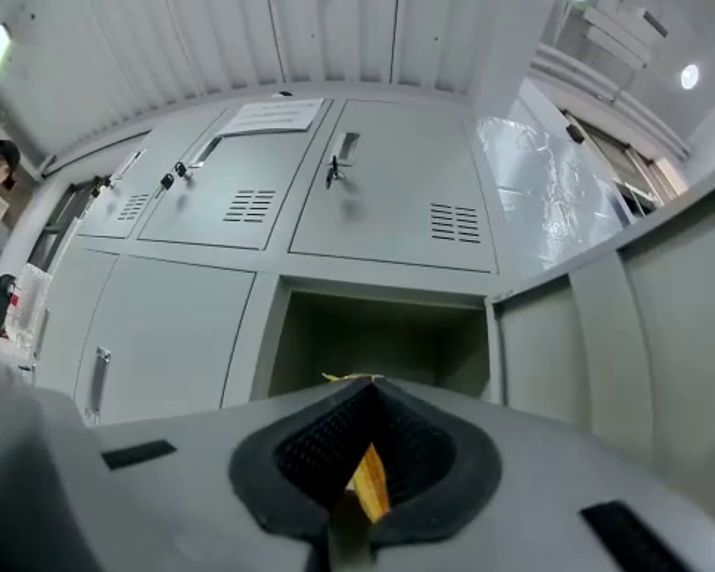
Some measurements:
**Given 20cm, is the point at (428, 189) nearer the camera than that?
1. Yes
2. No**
2

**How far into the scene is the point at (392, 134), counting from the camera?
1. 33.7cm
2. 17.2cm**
1

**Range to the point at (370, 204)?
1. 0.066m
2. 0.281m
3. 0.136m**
2

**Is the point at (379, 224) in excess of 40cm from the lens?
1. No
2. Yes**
1

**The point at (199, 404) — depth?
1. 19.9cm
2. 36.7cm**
1

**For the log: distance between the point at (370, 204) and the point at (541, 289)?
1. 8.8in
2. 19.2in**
1

